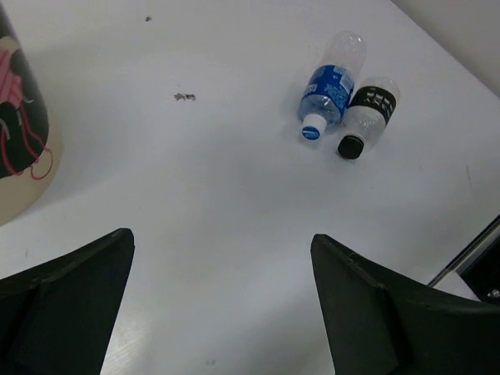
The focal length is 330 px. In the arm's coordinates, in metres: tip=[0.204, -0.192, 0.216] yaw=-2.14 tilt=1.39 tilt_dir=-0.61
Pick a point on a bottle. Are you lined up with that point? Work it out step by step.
Bottle: at (325, 100)
Going straight down, the gripper lands at: (184, 315)
Gap right in the image: about 0.159 m
Gap up in the image: about 0.269 m
Image right, in the arm's axes = (cos(yaw), sin(yaw)) = (cos(-2.14), sin(-2.14)) = (-0.539, -0.842)
Image up, in the arm's axes = (-sin(yaw), cos(yaw)) = (0.842, -0.539)
Move = gap right * image right + gap up * image up = 0.159 * (-0.539, -0.842) + 0.269 * (0.842, -0.539) = (0.141, -0.279) m
New position = tip + move = (0.204, -0.192) + (0.141, -0.279) = (0.345, -0.471) m
Length of the move = sqrt(0.141^2 + (-0.279)^2) = 0.313 m
Lined up (within 0.02 m)? 0.313 >= 0.02, so no
